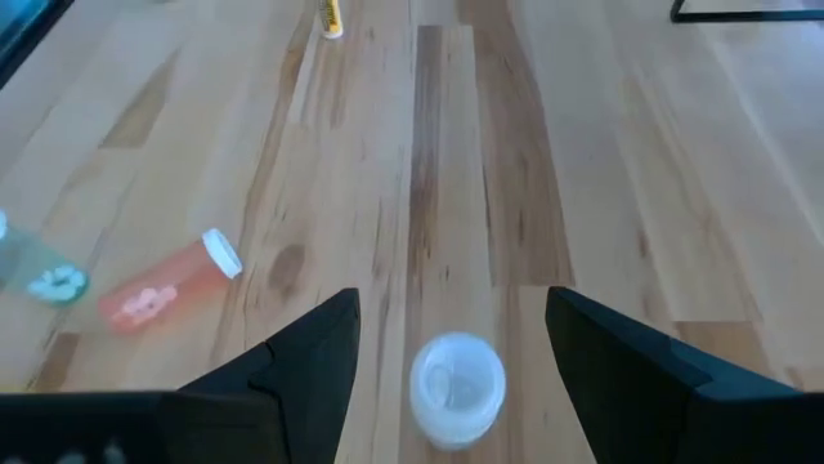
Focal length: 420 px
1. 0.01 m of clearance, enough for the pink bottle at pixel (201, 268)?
nope
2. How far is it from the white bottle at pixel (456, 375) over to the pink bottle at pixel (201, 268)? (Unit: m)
roughly 0.145 m
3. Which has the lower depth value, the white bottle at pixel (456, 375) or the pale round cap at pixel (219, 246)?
I'd say the white bottle.
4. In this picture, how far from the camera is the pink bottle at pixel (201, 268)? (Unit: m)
0.209 m or so.
